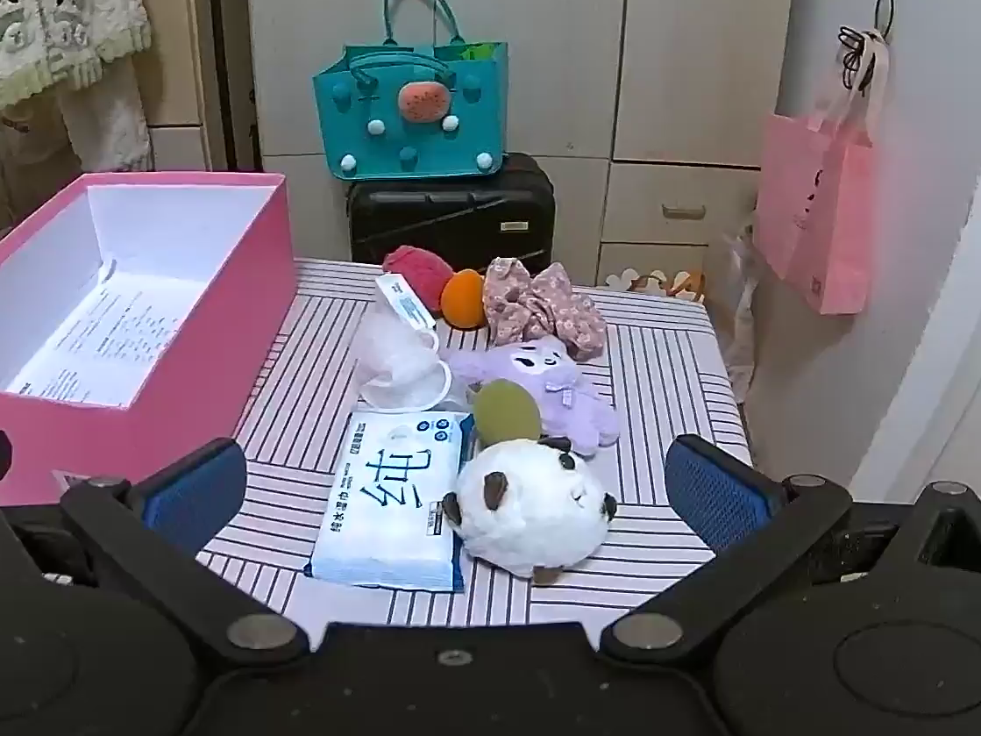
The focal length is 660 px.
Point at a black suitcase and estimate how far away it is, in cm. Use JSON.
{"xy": [479, 220], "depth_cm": 105.7}
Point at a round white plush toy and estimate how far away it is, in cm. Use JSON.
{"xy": [529, 509], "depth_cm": 29.4}
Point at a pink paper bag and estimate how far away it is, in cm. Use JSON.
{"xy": [815, 200], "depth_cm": 88.1}
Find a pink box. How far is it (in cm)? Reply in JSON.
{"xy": [114, 331], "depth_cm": 49.1}
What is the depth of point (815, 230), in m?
0.872
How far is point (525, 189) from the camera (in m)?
1.059
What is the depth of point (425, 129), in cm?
101.1
